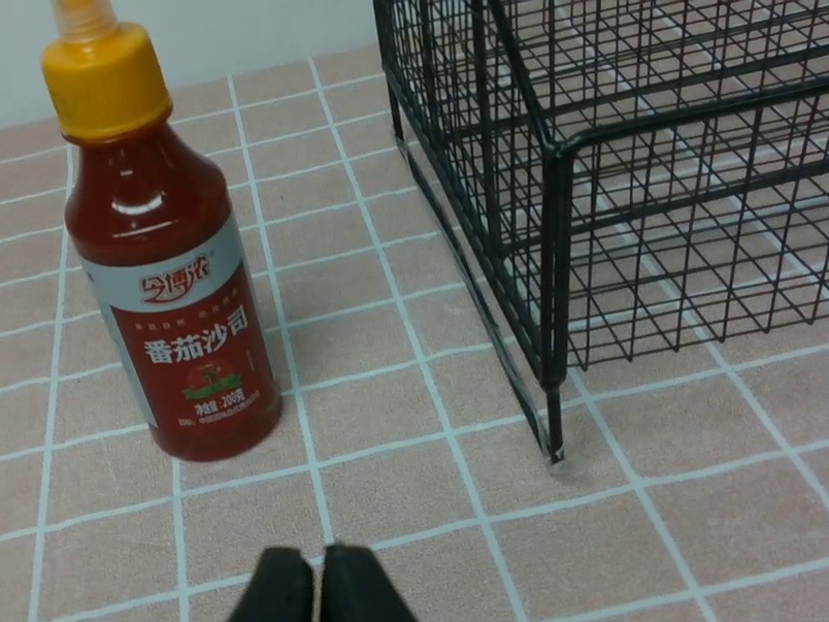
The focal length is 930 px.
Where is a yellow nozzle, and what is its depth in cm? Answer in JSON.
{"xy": [98, 65], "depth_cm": 23.9}
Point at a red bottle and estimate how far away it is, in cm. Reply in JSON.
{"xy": [153, 228], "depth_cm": 26.3}
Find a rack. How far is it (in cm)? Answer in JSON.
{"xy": [680, 153], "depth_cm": 41.6}
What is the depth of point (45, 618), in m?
0.29
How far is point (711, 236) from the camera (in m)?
0.37
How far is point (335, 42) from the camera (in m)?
0.56
